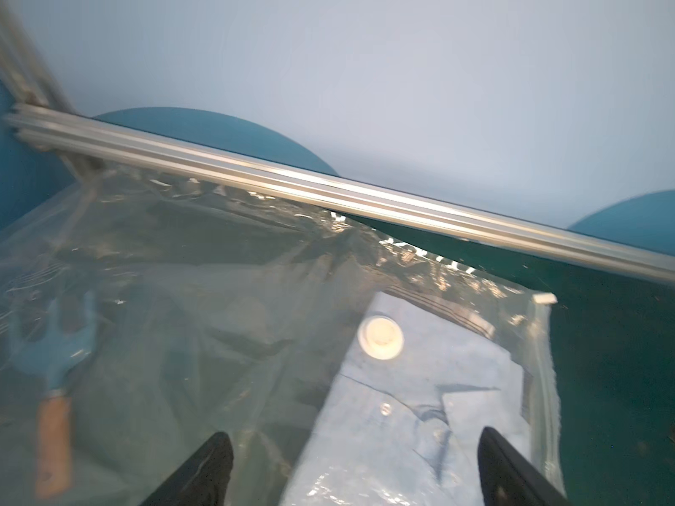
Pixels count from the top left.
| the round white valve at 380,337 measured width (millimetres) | 55 |
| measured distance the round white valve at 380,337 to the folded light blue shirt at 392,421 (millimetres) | 80 |
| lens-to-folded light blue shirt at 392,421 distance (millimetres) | 286 |
